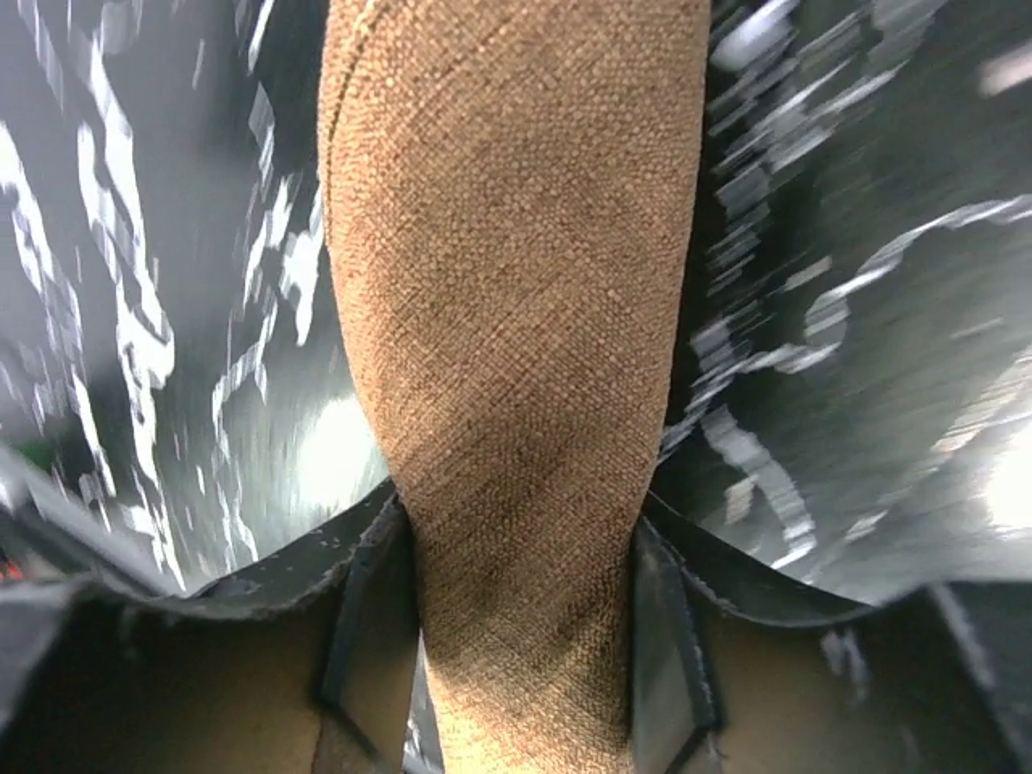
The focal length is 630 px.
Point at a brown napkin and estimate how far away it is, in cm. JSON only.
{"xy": [510, 144], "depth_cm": 8.5}
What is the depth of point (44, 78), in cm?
17.4
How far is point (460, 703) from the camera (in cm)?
12.4
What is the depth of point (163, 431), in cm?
23.2
